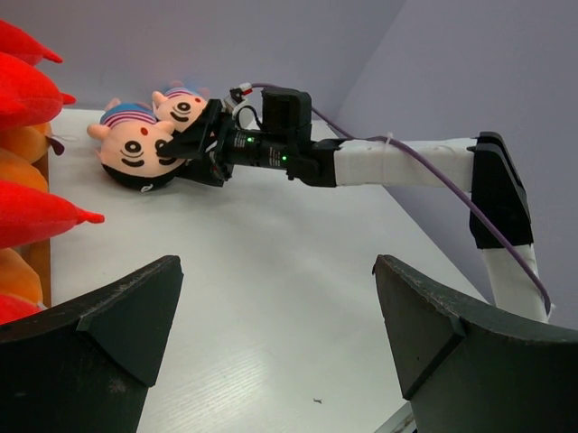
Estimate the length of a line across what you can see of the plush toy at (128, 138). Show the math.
Real size ≈ 15.5 cm
Edges: (103, 115), (172, 178)
Apparent size = √((172 − 103)² + (178 − 115)²) = 93 px
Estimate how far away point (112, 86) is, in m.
0.656
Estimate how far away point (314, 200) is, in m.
0.765
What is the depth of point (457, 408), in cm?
8.0
